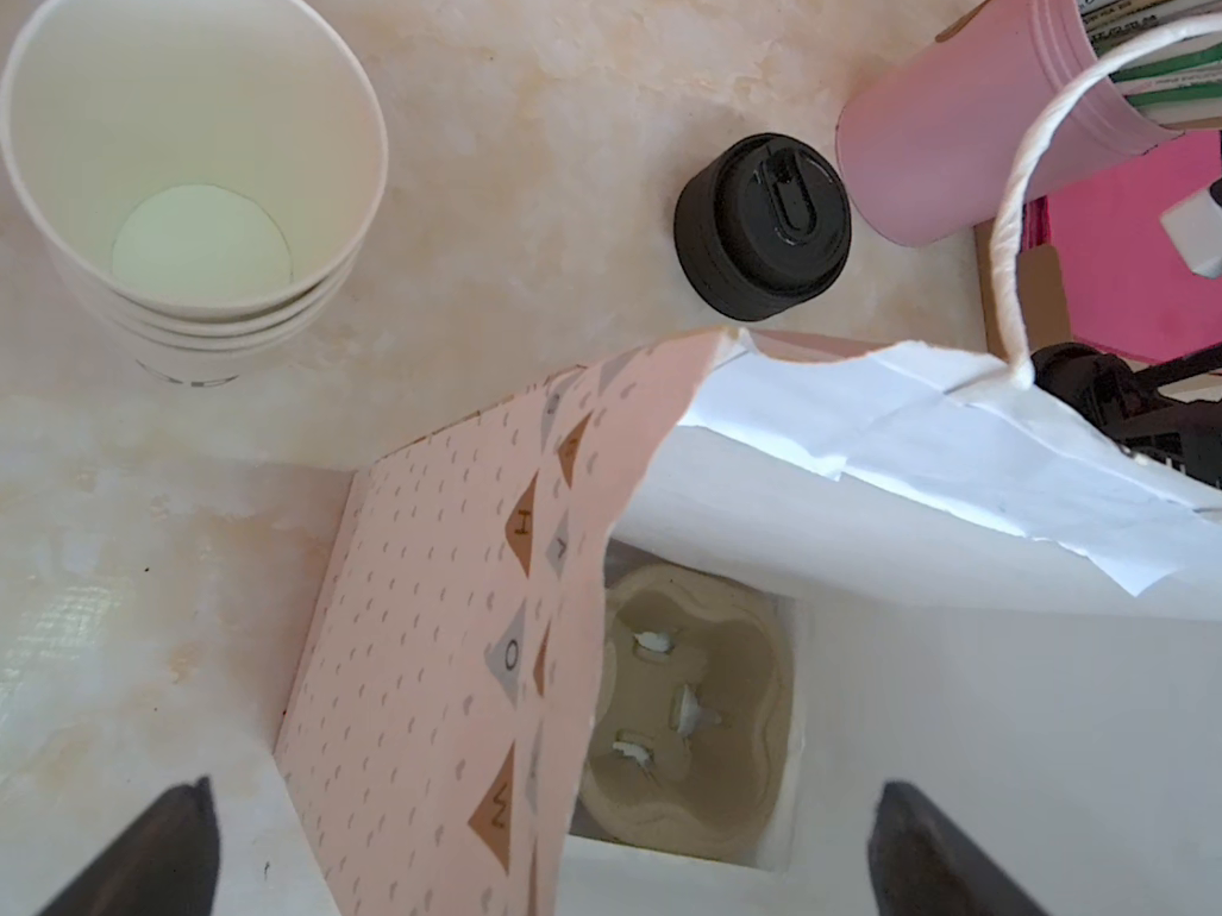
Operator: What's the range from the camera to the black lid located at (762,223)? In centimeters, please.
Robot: 39.8cm.
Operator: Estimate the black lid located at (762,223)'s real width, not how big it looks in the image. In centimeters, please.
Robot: Around 9.2cm, I'd say.
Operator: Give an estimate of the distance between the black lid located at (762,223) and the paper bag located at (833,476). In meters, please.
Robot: That's roughly 0.257m.
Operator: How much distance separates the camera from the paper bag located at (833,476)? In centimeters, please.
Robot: Roughly 16.1cm from the viewpoint.
